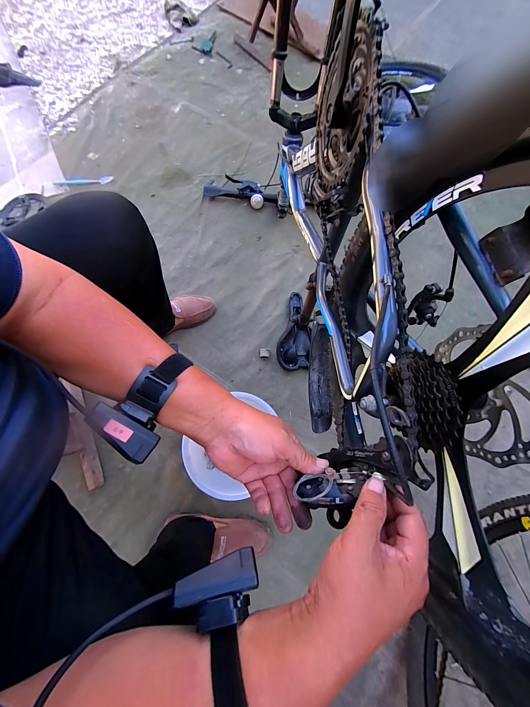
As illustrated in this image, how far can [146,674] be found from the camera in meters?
0.19

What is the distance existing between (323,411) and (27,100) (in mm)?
1778

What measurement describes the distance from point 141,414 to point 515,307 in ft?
1.15

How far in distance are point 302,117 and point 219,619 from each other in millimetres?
974

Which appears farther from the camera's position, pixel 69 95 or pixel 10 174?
pixel 69 95

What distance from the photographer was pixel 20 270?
21.4 centimetres

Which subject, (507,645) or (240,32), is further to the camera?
(240,32)

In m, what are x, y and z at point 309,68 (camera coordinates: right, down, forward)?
(0.202, -1.280, 1.201)

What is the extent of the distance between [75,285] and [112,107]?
1411 millimetres

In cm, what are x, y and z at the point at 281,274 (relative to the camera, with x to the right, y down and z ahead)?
(5.7, -27.2, 91.6)

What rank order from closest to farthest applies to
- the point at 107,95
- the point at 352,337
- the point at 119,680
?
the point at 119,680
the point at 352,337
the point at 107,95

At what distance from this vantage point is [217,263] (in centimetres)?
92.5

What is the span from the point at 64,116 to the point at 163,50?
0.59 metres

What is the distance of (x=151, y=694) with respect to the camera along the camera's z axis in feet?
0.58

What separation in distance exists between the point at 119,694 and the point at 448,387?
340mm

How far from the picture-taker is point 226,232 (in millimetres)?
955

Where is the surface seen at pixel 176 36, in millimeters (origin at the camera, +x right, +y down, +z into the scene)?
(-432, -1547, 1305)

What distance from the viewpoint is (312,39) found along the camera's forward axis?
44.73 inches

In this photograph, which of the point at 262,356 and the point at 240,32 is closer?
the point at 262,356

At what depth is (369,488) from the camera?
0.24m

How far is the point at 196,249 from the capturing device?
3.070 feet

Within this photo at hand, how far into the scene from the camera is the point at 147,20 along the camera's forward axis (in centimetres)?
137.5

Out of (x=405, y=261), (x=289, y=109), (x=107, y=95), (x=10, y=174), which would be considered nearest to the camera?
(x=289, y=109)
